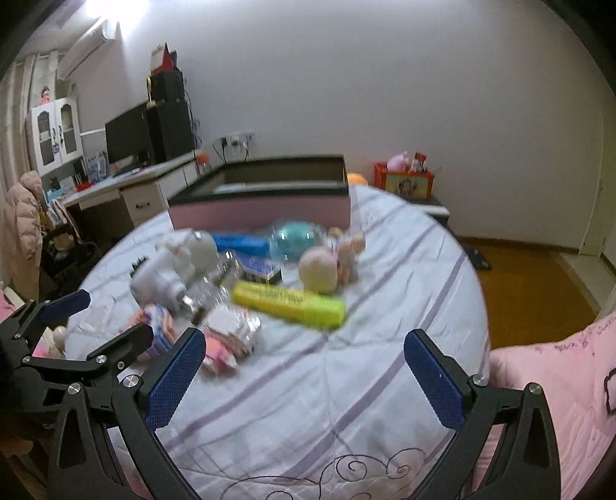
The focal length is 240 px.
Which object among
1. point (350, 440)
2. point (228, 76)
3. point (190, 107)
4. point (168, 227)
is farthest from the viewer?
point (190, 107)

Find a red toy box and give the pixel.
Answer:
(407,185)

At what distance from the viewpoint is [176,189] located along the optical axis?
1.118m

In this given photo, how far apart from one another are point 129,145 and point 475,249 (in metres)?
2.584

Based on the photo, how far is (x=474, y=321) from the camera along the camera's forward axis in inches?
6.26

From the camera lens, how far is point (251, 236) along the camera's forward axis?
30.6 cm

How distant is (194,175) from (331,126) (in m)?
0.872

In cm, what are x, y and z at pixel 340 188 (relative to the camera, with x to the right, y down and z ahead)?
(4.6, -9.2, 27.9)

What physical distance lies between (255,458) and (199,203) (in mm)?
317

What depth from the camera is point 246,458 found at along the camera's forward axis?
0.096 metres

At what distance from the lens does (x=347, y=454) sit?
96 millimetres

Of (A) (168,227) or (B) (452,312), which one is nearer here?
(B) (452,312)

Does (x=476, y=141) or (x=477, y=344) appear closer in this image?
(x=477, y=344)

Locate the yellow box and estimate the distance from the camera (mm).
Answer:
(289,304), 186 mm

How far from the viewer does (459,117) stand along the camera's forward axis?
3.354ft

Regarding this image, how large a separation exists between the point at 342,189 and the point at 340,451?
266mm

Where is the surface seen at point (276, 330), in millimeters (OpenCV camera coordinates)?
(-21, 51, 177)

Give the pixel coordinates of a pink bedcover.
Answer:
(558, 385)

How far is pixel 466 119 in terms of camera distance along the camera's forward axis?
1015 mm

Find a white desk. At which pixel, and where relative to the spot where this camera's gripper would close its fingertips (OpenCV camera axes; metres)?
(127, 192), offset (-0.945, -0.419, 0.850)

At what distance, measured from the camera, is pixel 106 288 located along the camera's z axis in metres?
0.228
